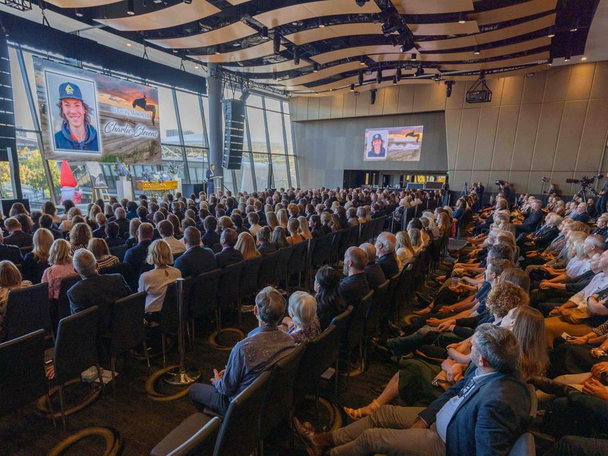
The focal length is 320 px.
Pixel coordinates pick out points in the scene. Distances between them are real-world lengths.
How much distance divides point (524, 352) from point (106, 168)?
11.8 meters

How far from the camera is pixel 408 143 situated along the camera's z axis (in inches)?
707

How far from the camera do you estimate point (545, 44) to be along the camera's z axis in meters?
10.7

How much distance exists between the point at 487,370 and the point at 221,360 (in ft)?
8.15

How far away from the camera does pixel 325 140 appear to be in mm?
20147

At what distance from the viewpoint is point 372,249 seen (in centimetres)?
402

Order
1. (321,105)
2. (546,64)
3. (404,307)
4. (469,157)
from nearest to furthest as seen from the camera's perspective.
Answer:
(404,307) → (546,64) → (469,157) → (321,105)

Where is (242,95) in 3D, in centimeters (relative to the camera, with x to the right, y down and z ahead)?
(-271, -578, 1399)

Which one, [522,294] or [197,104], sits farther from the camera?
[197,104]

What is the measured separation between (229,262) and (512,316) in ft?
9.53

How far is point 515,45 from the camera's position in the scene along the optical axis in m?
10.4

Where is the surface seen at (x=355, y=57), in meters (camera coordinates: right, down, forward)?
(1.85, -6.20, 11.85)

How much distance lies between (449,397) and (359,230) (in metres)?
5.26

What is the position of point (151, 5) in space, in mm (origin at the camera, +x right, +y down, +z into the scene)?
(-3428, -4988, 7061)

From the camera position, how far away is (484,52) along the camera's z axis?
1095 centimetres

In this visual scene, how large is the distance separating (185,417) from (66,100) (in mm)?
9876

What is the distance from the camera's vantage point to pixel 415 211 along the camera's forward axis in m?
9.76

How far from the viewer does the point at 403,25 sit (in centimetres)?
791

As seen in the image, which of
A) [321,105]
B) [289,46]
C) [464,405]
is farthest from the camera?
[321,105]

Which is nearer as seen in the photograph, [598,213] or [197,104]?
[598,213]

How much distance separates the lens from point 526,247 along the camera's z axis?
263 inches

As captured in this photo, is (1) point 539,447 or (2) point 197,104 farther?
(2) point 197,104

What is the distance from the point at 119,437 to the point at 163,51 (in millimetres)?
11638
